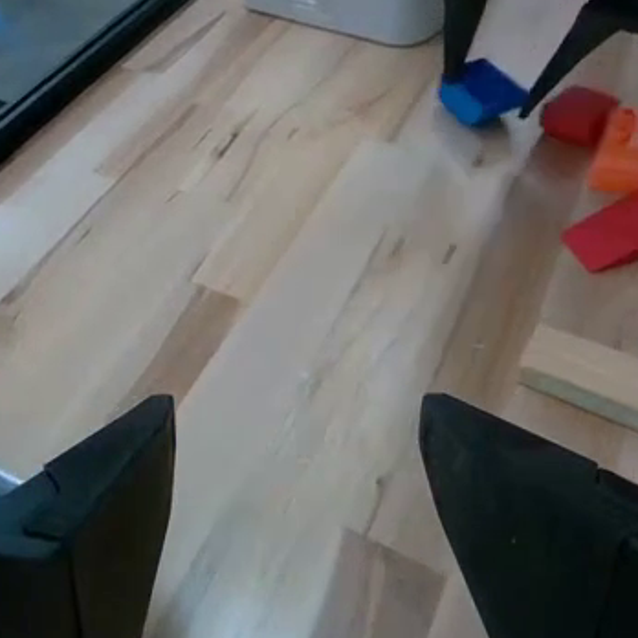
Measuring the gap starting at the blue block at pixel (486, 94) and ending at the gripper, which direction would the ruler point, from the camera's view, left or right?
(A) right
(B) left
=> (B)
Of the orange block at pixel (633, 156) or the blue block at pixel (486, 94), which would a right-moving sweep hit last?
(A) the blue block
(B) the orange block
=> (B)
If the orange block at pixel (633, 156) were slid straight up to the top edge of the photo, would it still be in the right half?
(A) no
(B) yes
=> (B)
